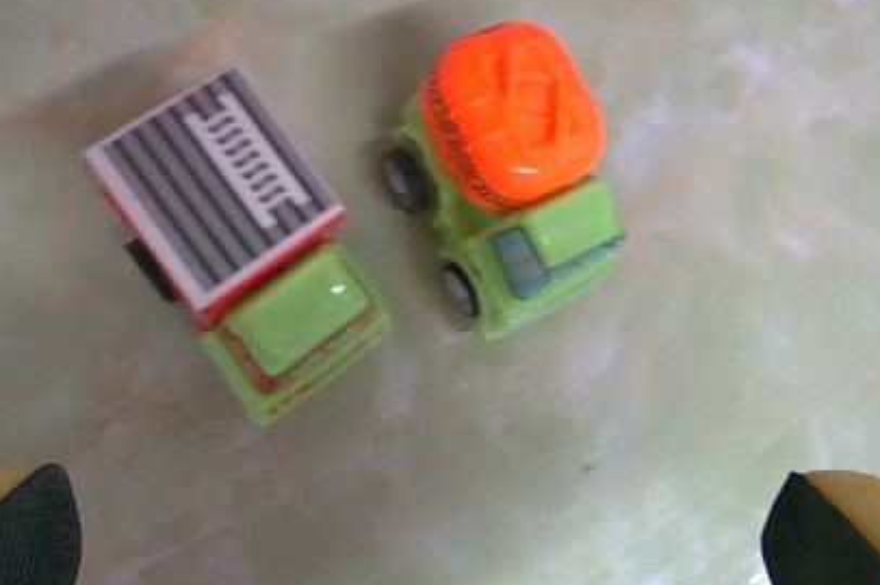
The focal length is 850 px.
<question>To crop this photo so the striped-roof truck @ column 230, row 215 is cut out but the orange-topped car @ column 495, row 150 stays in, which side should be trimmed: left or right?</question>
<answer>left</answer>
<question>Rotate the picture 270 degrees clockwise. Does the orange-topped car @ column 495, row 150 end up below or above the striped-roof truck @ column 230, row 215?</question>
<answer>above</answer>
